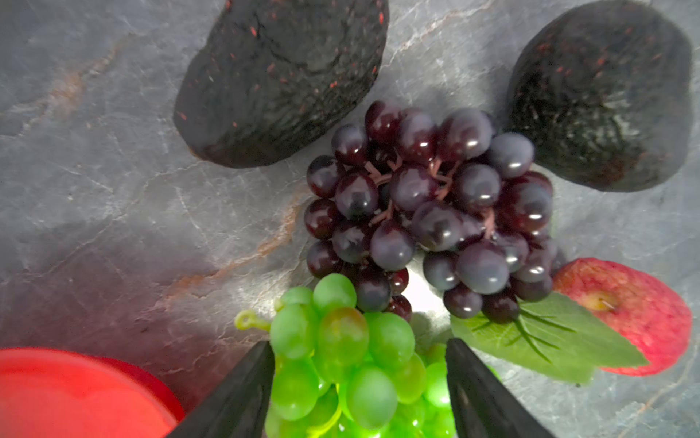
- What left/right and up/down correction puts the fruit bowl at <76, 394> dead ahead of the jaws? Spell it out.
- Six inches to the left, two inches down
